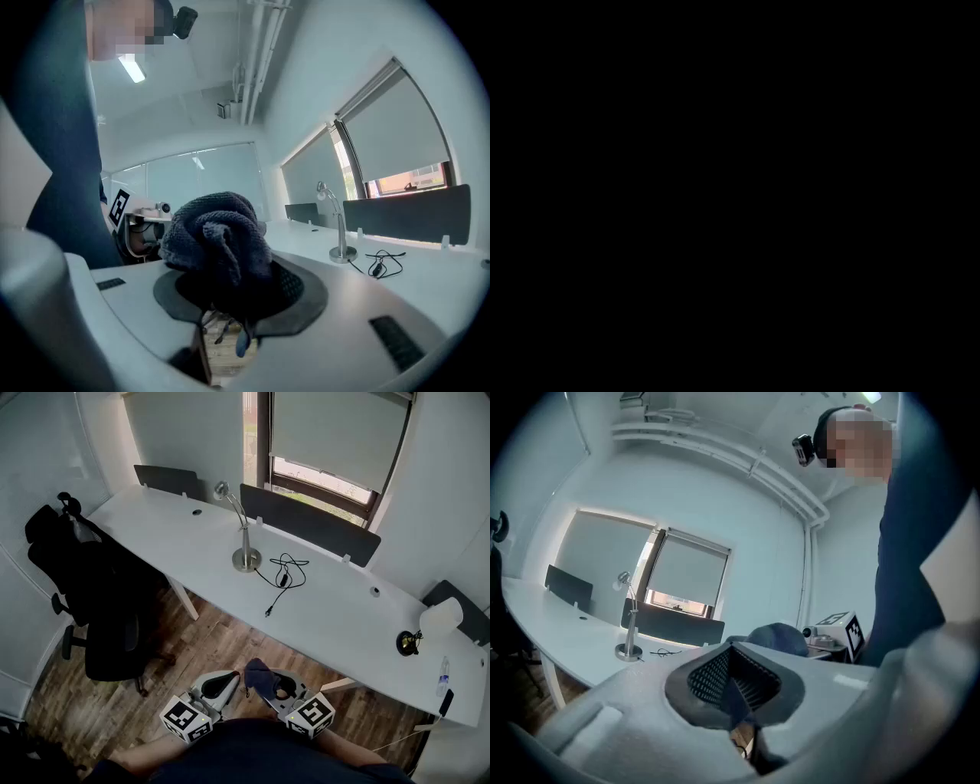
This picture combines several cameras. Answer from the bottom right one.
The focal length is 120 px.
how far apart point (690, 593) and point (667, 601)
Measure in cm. About 45.6 cm apart.
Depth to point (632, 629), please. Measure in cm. The depth is 45.4 cm.
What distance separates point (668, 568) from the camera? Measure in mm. It's roughly 1037 mm from the lens.
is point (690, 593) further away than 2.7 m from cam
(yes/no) no
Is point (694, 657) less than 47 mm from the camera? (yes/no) no
